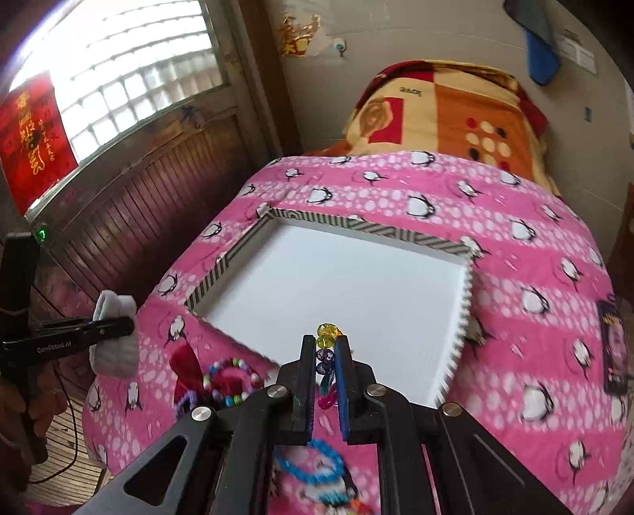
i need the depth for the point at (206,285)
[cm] 32.9 cm
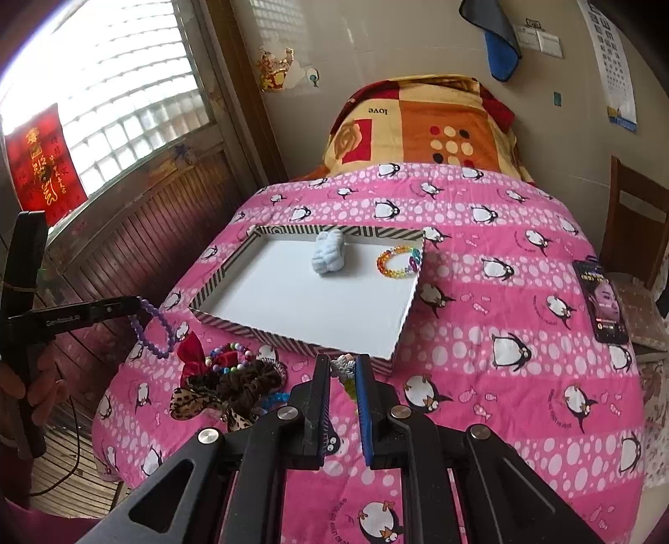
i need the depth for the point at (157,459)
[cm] 22.6 cm
